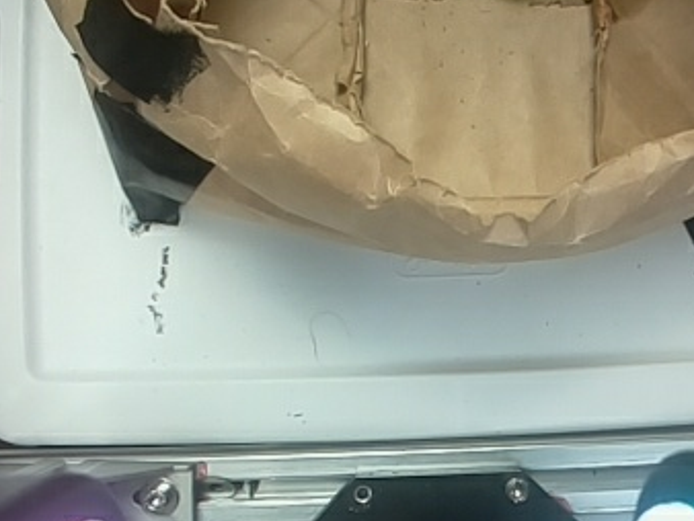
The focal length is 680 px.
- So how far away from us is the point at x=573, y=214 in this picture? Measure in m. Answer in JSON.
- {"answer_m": 0.161}
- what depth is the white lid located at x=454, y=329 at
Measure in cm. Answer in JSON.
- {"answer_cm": 27.5}
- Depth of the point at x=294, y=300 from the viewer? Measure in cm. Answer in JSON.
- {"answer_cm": 27.9}
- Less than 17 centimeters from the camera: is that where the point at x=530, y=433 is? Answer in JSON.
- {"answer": false}
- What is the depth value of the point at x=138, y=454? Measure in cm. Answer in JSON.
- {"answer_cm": 27.8}
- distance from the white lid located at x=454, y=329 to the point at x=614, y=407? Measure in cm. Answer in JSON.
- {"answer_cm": 7.2}
